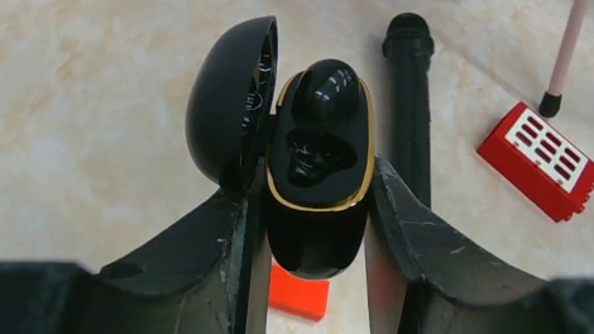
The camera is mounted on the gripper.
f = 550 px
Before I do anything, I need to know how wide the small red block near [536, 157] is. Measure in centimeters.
Roughly 7cm.
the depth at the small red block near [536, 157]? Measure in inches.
I'd estimate 19in.
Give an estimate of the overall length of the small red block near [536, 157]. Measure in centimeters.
Somewhere around 10cm.
